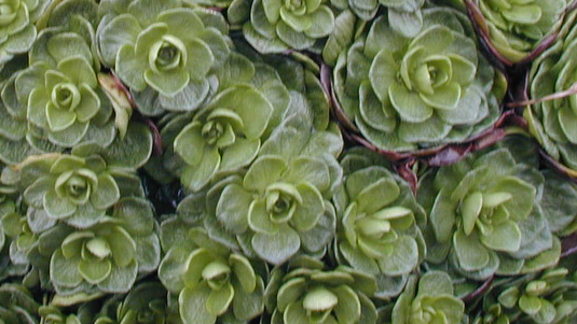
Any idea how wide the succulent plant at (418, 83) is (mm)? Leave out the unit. 38
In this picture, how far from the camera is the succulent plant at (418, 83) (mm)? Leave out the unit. 275
